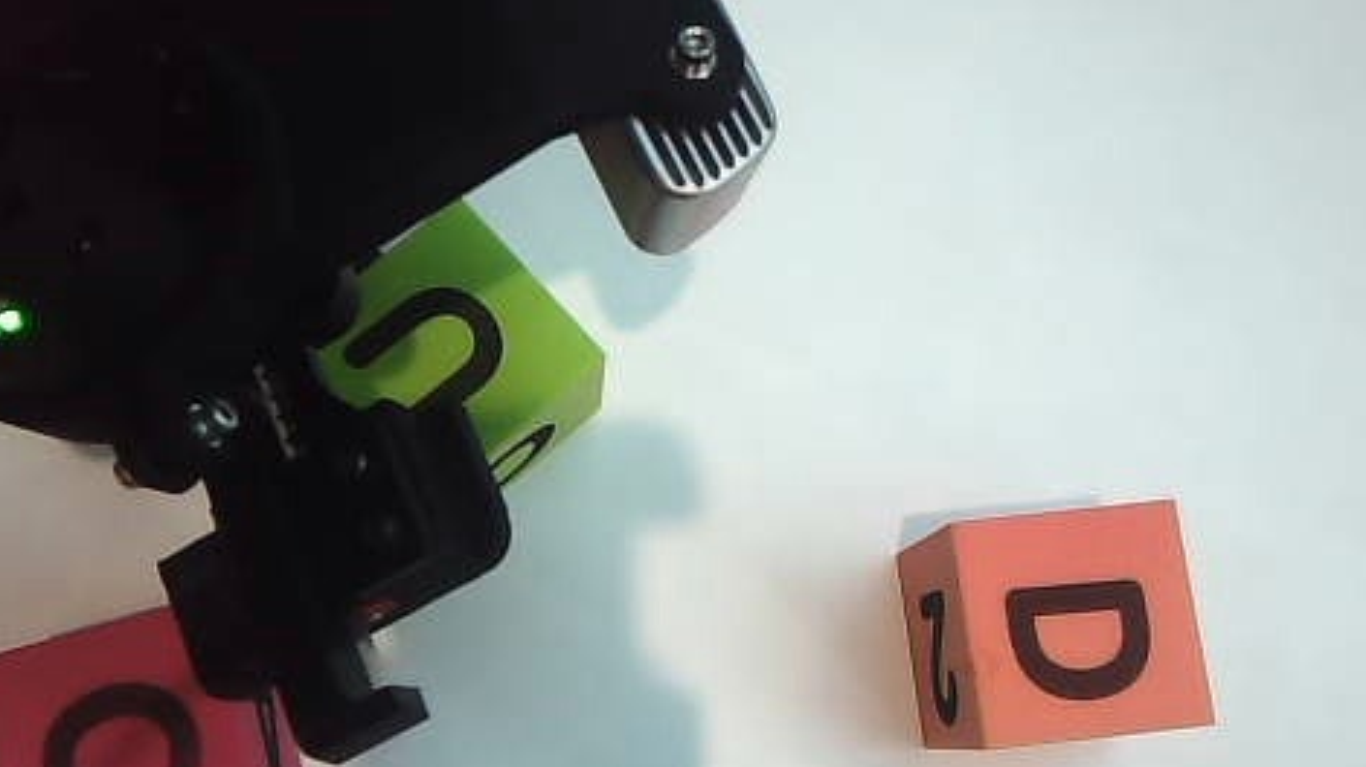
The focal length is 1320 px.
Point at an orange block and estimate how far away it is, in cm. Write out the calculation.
Pixel: (1053, 631)
Opposite edges: (912, 641), (1192, 611)
Apparent size = √((1192 − 912)² + (641 − 611)²) = 282 px
Real size ≈ 6.5 cm
Depth = focal length × real size / apparent size = 1320 × 6.5 / 282 = 30.4 cm
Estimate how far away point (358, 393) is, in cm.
29.0
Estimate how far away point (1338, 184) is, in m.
0.366
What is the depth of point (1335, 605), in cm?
34.6
